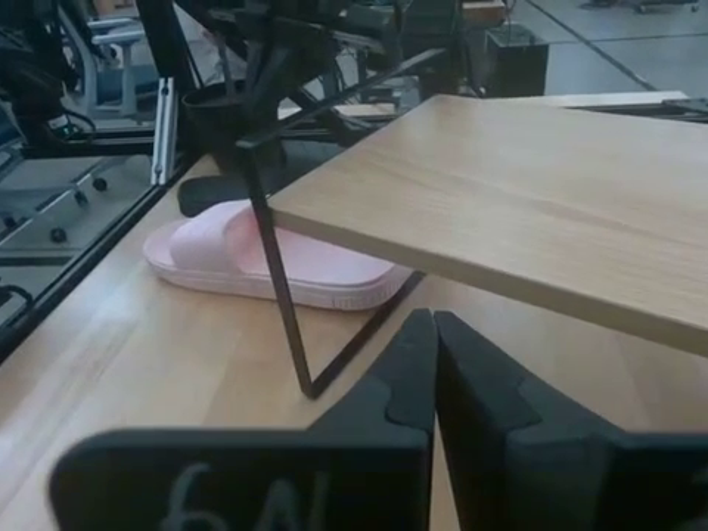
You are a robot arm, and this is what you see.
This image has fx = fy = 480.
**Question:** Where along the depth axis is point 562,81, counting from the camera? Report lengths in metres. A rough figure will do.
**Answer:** The distance between the lens and point 562,81 is 3.16 metres.

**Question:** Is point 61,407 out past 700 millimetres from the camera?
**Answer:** no

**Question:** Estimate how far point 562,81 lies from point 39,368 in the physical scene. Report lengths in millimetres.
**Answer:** In the real scene, point 39,368 and point 562,81 are separated by 3497 millimetres, point to point.

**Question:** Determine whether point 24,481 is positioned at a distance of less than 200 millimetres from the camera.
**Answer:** no

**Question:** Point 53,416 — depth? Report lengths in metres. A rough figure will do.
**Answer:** The camera is separated from point 53,416 by 0.34 metres.

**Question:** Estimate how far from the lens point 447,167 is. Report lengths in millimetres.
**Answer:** The depth of point 447,167 is 263 millimetres.

